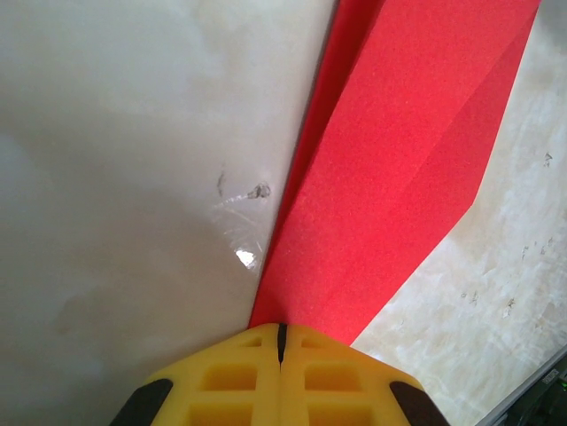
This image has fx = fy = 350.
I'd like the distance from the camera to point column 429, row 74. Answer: 0.090 m
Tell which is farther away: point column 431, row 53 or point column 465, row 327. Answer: Point column 465, row 327
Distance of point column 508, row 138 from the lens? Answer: 0.145 m
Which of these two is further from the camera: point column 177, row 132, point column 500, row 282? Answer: Point column 500, row 282
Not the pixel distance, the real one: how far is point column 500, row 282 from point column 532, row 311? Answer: 0.096 m
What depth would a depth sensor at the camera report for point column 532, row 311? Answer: 0.259 m
